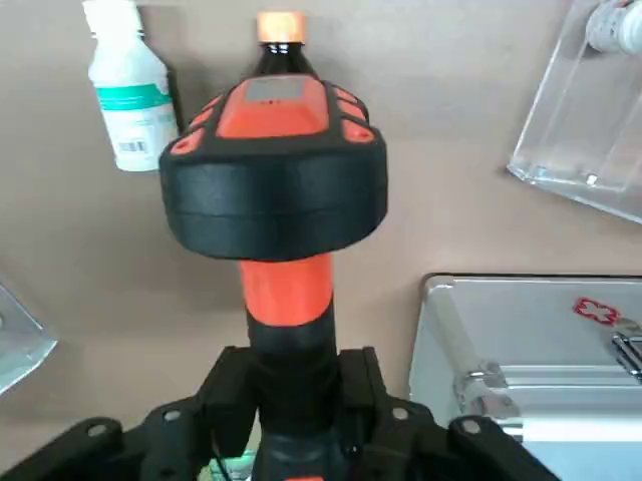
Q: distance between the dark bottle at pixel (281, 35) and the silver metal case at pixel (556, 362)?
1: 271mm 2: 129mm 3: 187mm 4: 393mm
1
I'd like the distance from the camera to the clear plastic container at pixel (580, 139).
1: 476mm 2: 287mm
2
